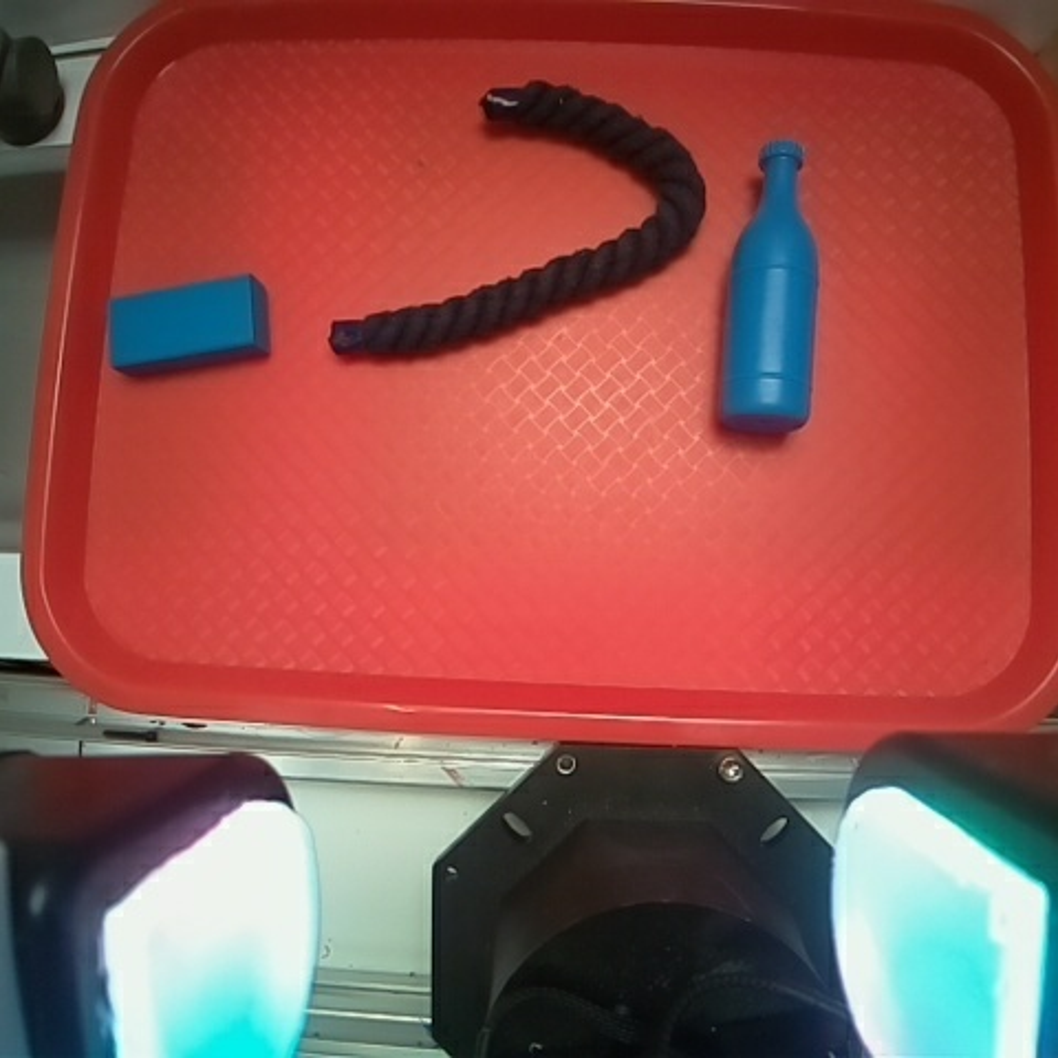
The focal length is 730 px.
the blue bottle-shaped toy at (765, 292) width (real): 32 millimeters
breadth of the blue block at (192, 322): 32 millimeters
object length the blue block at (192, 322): 66 millimeters
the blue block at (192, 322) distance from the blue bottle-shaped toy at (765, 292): 220 millimeters
